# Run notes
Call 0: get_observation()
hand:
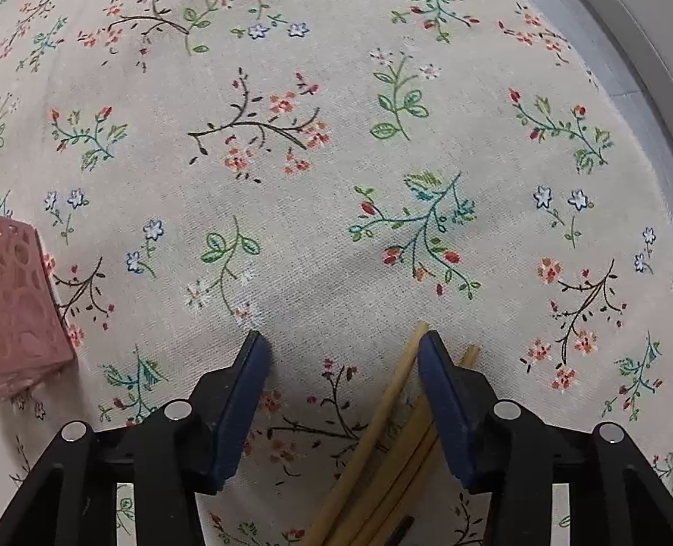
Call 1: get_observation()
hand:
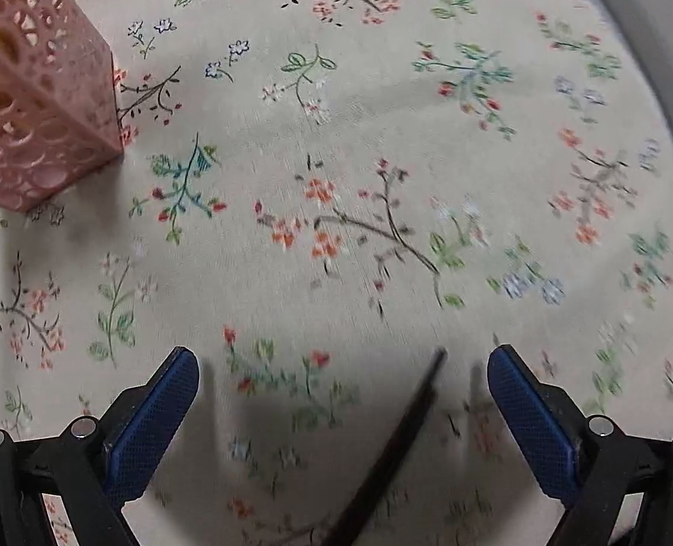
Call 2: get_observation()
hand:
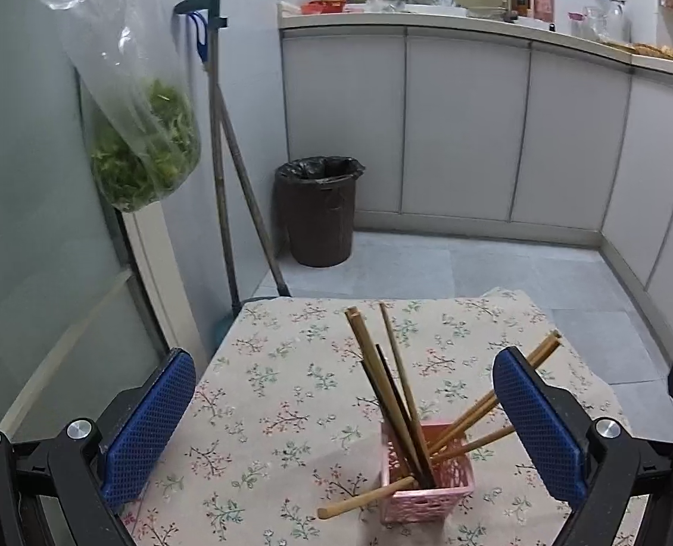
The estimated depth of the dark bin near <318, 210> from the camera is 106.4 centimeters.
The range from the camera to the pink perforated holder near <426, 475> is 30.1 centimeters.
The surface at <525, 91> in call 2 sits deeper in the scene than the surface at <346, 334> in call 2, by 41.2 centimeters.
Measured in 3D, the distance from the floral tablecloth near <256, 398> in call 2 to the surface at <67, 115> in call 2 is 40.1 centimeters.
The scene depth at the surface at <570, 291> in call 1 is 13.3 centimeters.
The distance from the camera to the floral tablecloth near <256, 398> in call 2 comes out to 45.3 centimeters.
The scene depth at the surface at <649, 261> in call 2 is 82.1 centimeters.
